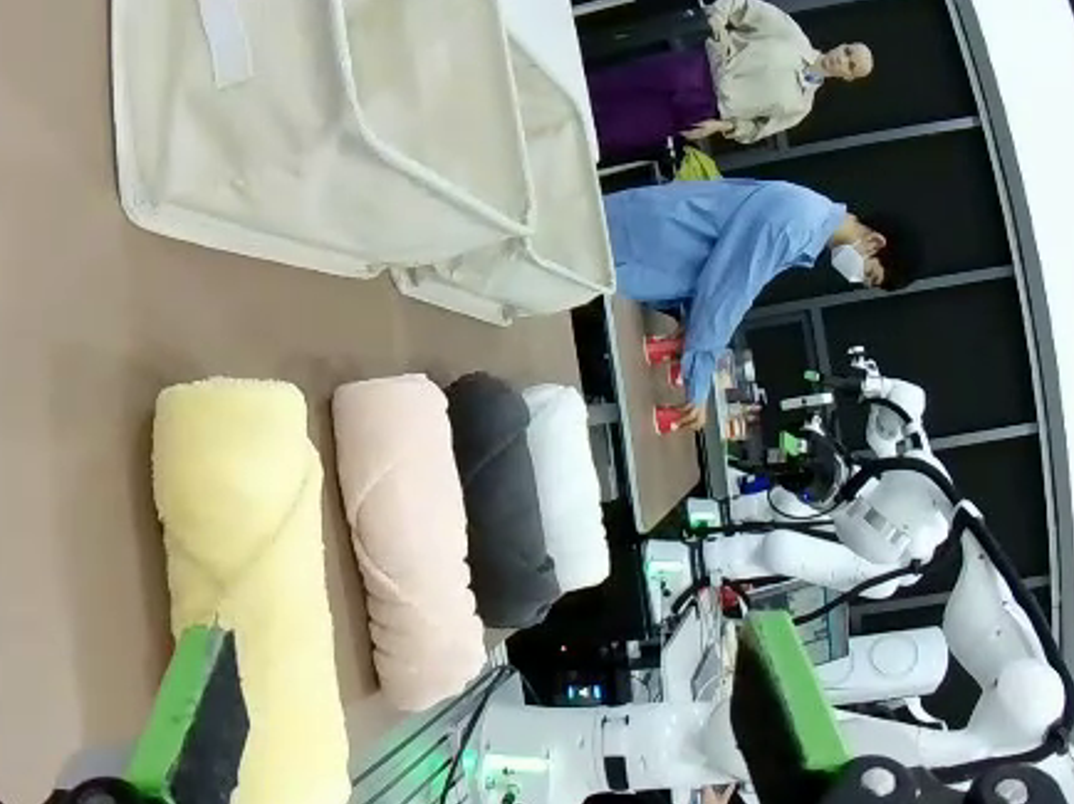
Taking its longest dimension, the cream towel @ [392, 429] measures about 20.7 cm.
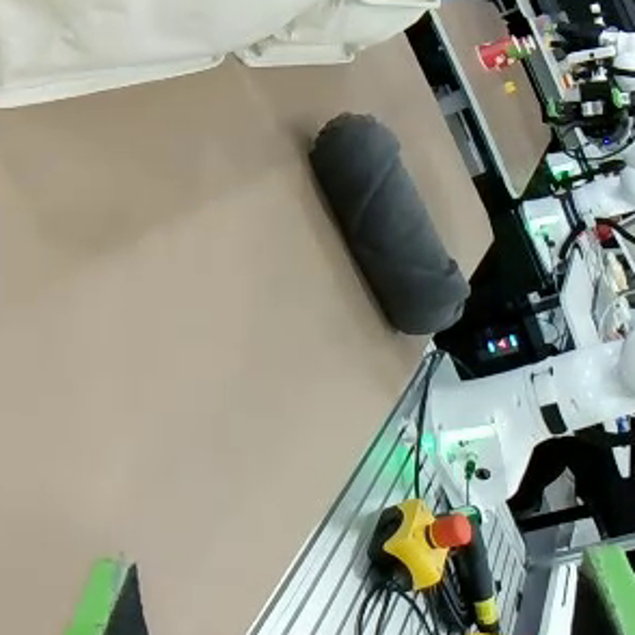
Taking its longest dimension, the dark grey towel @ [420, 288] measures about 21.0 cm.
